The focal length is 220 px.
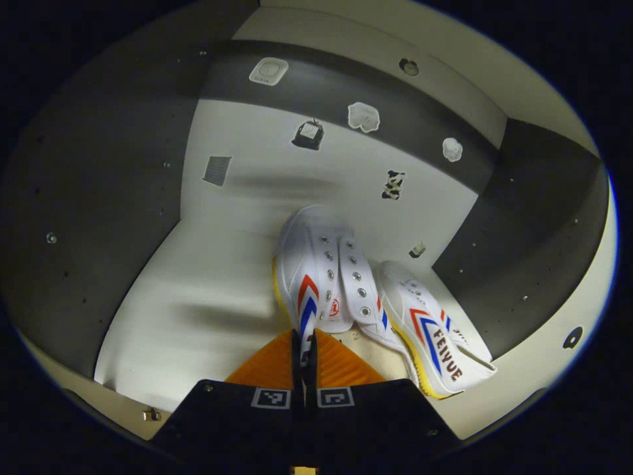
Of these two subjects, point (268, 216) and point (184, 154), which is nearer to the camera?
point (184, 154)

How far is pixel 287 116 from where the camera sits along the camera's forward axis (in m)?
0.202

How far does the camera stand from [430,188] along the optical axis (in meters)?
0.285

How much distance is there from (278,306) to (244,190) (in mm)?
167

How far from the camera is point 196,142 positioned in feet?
0.663

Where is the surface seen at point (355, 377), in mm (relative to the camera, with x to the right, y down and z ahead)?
(20, 74, 78)

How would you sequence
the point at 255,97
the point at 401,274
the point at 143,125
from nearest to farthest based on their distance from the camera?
the point at 143,125, the point at 255,97, the point at 401,274

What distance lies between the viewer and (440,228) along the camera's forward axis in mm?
337

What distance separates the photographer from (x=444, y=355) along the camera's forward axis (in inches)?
5.19

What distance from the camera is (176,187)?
0.218 meters

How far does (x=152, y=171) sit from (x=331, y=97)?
0.211 m

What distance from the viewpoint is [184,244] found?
0.730 ft

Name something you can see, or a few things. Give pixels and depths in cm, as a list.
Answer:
- bottom shelf [191,290]: 17.6 cm

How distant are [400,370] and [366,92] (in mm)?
342

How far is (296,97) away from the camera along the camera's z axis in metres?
0.189

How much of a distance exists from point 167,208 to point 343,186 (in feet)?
0.747

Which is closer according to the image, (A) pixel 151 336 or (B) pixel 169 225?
(A) pixel 151 336

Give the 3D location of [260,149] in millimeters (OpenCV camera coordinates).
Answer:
(-65, -119, 224)
